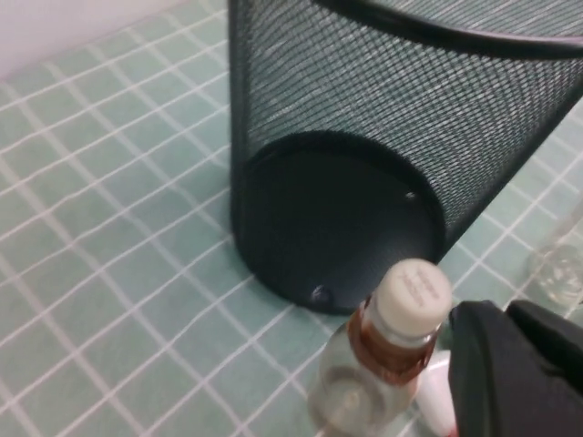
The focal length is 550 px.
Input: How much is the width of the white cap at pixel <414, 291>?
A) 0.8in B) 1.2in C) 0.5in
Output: B)
